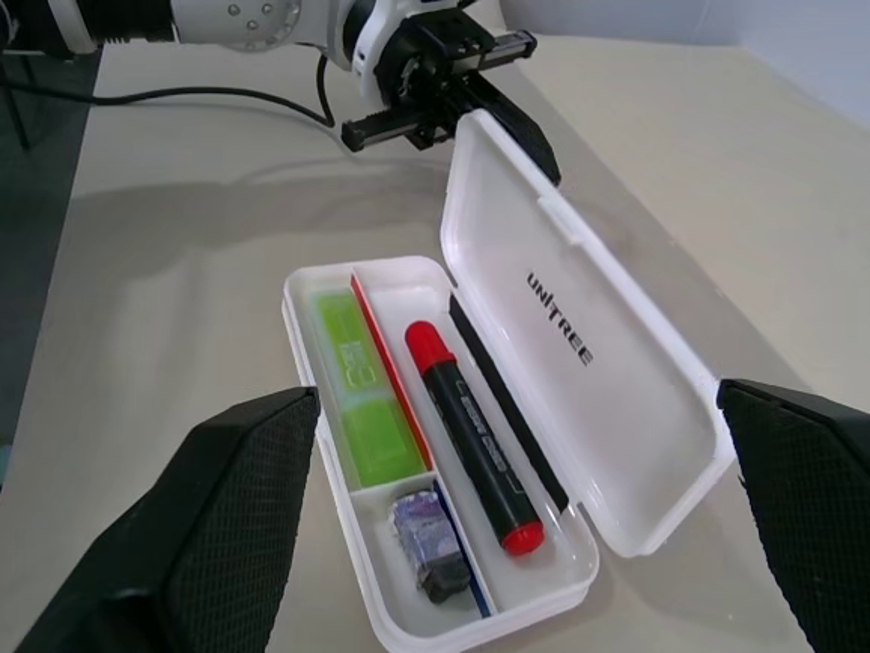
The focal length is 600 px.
Prompt: If the camera were level and pointing due south, would the lid be toward the east or west? Return JSON.
Response: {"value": "west"}

Prompt: If this photo were rotated a quarter turn clockwise, which part would the lid end up in, top or bottom? Return JSON.
Response: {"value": "bottom"}

